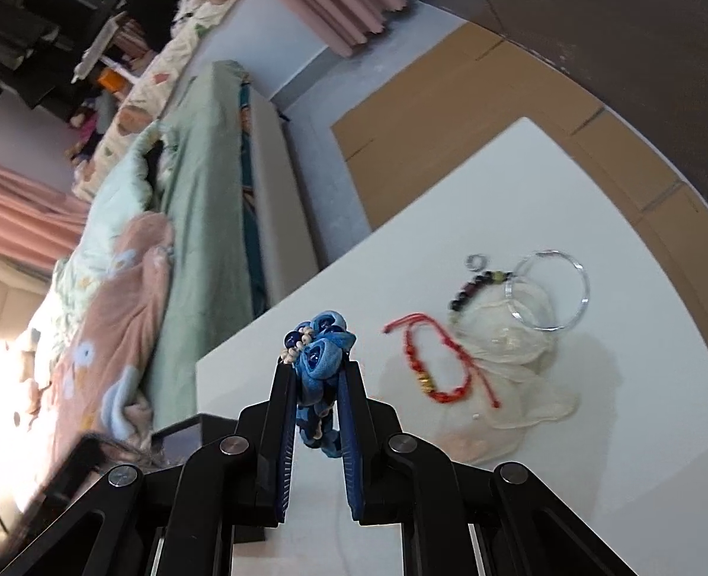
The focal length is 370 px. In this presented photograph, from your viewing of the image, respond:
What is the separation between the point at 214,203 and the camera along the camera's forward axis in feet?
2.179

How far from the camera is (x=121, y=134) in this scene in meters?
1.384

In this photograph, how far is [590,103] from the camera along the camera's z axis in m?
0.630

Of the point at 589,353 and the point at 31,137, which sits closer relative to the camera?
the point at 589,353

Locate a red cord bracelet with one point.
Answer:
(432, 372)

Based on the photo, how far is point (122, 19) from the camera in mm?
1141

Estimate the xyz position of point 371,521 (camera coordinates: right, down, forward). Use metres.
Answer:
(0.005, 0.047, 0.064)

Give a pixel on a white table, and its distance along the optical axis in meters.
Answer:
(574,467), 0.151 meters

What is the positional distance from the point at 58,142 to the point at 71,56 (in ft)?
1.928

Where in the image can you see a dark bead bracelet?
(477, 286)

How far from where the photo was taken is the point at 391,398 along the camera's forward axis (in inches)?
9.50

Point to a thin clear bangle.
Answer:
(548, 289)

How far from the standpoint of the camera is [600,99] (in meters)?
0.612

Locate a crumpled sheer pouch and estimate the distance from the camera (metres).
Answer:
(515,354), 0.197 metres

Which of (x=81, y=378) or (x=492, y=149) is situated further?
(x=81, y=378)

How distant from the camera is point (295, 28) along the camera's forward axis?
127.2 cm

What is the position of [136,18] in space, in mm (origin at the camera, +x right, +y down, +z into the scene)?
(-1015, -1325, 1178)

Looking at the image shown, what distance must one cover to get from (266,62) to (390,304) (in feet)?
5.046

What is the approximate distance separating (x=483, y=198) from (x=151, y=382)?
1.676 ft

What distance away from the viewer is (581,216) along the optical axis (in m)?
0.194

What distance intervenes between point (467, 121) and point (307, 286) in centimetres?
75.4

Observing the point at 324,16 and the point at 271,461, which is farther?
the point at 324,16
